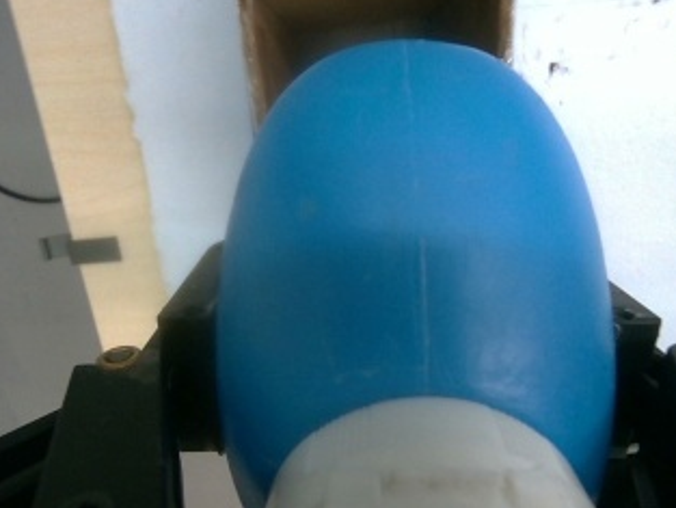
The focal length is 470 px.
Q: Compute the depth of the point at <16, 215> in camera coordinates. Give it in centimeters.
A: Depth: 105.6 cm.
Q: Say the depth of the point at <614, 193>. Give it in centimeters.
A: Somewhere near 34.9 cm.
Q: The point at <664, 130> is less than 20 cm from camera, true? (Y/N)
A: N.
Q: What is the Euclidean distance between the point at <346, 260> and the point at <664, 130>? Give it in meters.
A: My estimate is 0.371 m.
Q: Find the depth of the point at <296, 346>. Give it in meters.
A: 0.062 m or so.
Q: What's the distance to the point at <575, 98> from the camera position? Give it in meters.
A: Close to 0.331 m.
